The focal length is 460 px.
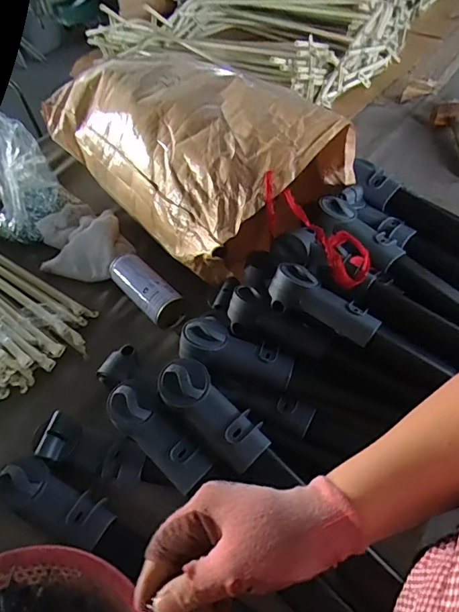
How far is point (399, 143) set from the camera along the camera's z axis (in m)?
1.082

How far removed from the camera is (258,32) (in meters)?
1.518

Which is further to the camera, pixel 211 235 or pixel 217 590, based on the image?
pixel 211 235

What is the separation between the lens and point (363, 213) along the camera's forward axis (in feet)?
2.601

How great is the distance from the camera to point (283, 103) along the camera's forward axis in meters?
0.757

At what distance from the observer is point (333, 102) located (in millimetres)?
1196

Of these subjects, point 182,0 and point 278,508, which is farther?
point 182,0

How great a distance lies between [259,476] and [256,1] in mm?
1494

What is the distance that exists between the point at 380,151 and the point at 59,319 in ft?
2.723

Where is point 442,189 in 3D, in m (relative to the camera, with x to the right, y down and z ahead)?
(0.455, -0.248, 0.975)

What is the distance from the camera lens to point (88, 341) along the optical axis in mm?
781

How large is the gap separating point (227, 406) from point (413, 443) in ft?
1.023

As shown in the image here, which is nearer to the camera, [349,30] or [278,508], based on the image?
[278,508]

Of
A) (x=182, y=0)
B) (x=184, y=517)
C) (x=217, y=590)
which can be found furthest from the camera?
(x=182, y=0)

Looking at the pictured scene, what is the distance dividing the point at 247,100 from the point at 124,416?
1.874 feet

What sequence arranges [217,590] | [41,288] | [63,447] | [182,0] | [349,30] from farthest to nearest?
1. [182,0]
2. [349,30]
3. [41,288]
4. [63,447]
5. [217,590]

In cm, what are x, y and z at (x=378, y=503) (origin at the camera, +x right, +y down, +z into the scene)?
(9.8, 13.0, 30.0)

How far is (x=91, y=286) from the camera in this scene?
86.3 cm

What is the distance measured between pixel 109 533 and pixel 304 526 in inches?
14.71

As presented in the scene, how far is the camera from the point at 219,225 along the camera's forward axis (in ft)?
2.331

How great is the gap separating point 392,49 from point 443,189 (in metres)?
0.651

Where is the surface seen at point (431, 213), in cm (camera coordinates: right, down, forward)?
(35.1, -16.0, 79.3)

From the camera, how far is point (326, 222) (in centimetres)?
76.1
